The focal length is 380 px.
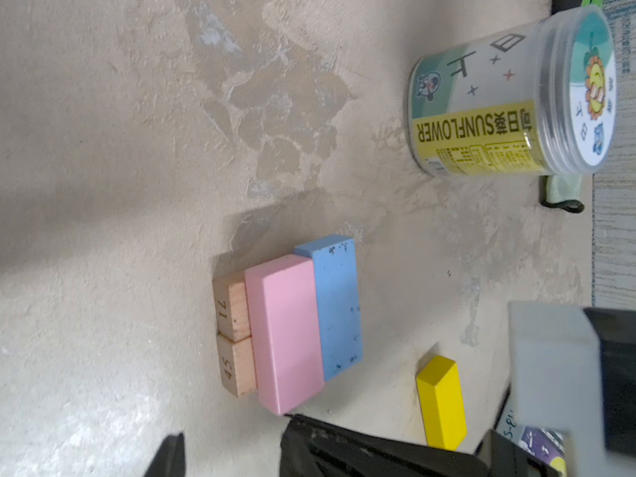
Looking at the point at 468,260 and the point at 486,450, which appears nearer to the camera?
the point at 486,450

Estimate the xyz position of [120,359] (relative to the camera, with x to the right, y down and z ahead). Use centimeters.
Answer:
(-8.2, 4.7, 14.7)

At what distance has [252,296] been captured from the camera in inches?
6.57

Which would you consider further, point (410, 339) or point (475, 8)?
point (475, 8)

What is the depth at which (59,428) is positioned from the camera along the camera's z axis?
13.3 centimetres

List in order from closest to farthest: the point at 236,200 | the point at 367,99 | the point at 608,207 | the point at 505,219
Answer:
the point at 236,200 → the point at 367,99 → the point at 505,219 → the point at 608,207

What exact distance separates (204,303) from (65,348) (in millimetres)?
61

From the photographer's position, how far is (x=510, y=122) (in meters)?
0.23

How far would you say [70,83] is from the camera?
0.399 feet

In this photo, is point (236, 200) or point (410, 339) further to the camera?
point (410, 339)

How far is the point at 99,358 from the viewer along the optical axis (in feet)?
0.46

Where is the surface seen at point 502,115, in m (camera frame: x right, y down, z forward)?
(0.098, -0.065, 0.234)

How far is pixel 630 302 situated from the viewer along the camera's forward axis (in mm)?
623

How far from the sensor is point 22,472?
0.12 meters

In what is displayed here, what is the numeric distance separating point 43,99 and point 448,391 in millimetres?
306

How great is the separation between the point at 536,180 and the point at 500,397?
0.664ft

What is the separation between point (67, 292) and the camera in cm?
12.9

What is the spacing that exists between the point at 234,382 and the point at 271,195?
0.283ft

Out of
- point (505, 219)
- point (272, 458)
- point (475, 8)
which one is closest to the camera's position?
point (272, 458)

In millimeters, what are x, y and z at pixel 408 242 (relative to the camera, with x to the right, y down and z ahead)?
(59, 1, 287)

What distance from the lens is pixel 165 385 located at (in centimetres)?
16.3

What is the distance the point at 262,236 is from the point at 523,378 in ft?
0.38

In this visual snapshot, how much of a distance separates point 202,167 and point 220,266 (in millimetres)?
45
